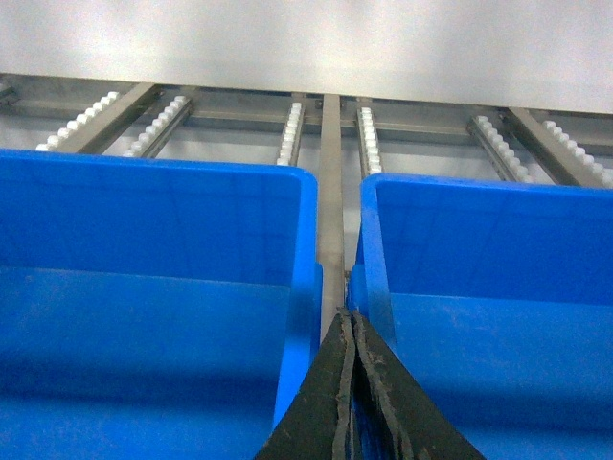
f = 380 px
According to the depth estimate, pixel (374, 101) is nine hundred sixty-two millimetres from the camera.
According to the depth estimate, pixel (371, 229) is three hundred eight millimetres from the camera.
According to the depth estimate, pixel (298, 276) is two hundred seventy-five millimetres from the camera.
